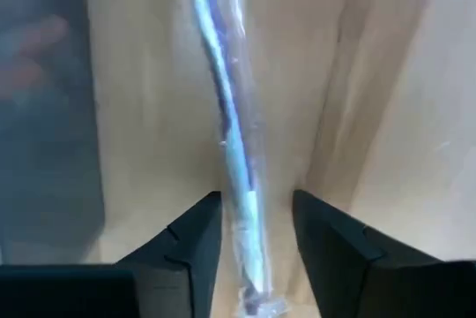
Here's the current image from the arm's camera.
Q: In the wrist camera image, does the gripper need to move up or down to point straight at the wrapper at x=219, y=13?
A: Up.
Q: How much left-right adjustment before the fingers are lined up with the wrapper at x=219, y=13?
A: 1.6 centimeters left.
